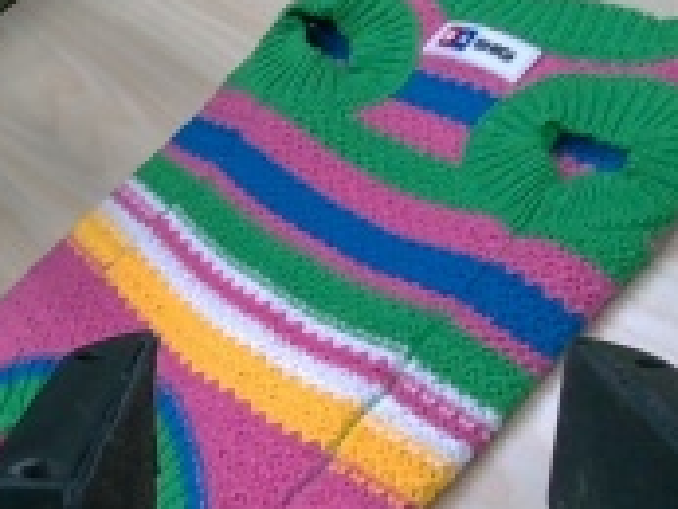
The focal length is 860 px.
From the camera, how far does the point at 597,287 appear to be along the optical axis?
222 millimetres

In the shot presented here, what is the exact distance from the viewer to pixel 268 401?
0.228m

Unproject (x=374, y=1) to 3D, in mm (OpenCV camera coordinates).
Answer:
(12, -88, 312)

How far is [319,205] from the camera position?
267 mm

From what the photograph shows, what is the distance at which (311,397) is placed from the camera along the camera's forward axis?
0.738ft

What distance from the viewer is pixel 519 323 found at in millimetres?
219

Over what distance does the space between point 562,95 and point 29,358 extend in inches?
7.13

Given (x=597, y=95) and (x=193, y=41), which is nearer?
(x=597, y=95)

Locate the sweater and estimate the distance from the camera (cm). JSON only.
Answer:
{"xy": [366, 283], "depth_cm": 24.4}

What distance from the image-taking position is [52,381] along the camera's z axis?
0.086m

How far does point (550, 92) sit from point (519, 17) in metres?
0.039

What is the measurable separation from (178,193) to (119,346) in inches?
7.67

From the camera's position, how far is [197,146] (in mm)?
299

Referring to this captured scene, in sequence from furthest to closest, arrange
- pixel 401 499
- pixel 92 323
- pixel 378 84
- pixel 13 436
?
pixel 378 84 → pixel 92 323 → pixel 401 499 → pixel 13 436

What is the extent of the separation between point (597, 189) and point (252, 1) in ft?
0.593

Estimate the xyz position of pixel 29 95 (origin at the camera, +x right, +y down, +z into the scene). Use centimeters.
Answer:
(-13.5, -6.9, 36.8)

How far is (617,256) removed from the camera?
0.224 metres

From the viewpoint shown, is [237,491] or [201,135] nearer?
[237,491]
